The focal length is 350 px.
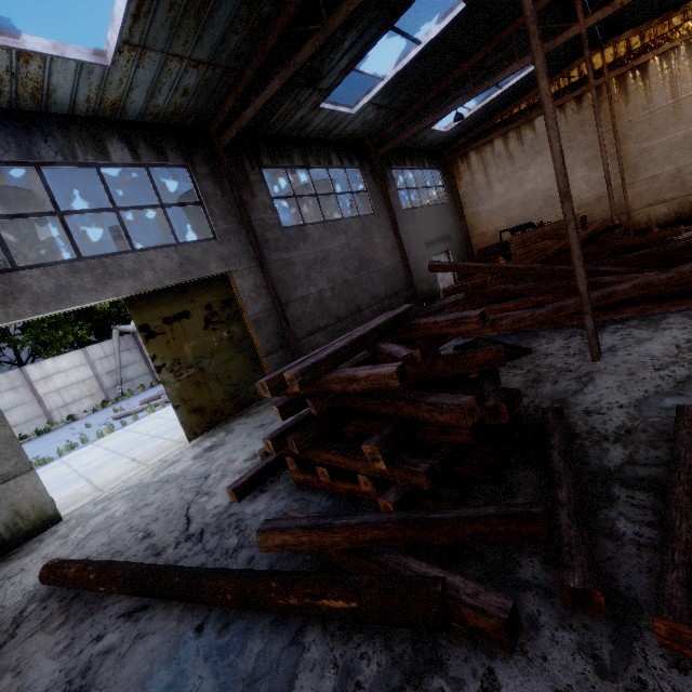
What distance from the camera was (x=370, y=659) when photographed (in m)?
2.59

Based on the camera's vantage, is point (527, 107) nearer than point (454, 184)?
Yes

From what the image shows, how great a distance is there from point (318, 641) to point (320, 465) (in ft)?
6.57

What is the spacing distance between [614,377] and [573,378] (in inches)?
20.9

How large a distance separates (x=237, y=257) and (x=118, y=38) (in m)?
4.99

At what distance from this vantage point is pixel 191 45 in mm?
7188

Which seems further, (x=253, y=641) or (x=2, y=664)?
(x=2, y=664)

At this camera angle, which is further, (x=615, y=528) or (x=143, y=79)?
(x=143, y=79)

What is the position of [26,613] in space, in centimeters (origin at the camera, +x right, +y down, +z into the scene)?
(-408, 342, 442)

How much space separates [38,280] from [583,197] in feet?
73.6

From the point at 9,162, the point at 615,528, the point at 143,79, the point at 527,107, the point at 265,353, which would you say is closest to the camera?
the point at 615,528

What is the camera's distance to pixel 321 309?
12414 mm

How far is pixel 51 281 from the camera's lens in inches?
277

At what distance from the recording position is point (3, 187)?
7444 centimetres

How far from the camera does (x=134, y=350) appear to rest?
75.3 ft

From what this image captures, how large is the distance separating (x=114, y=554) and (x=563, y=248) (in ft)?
39.3

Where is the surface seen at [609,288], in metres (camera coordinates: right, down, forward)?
(5.59, -1.23, 7.34)

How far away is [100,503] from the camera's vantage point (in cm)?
703

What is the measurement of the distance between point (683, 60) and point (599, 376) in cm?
1828

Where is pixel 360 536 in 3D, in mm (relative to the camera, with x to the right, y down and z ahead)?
(137, 1787, 3240)

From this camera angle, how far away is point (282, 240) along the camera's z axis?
11.5 metres

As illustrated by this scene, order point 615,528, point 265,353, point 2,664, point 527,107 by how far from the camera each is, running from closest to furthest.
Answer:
point 615,528 → point 2,664 → point 265,353 → point 527,107

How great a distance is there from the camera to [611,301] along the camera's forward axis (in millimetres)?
7312
